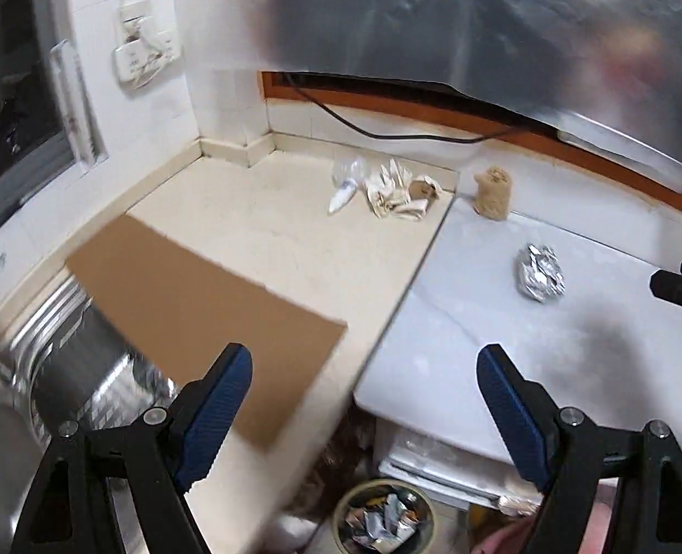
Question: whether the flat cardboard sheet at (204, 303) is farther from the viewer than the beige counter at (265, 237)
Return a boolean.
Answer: False

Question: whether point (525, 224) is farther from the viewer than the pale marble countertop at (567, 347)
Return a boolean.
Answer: True

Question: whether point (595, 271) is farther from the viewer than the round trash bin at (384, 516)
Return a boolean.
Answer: False

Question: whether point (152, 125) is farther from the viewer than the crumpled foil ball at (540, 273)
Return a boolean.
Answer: True

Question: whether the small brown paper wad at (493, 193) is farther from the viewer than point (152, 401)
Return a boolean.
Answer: True

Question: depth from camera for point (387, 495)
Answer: 28.2 inches.

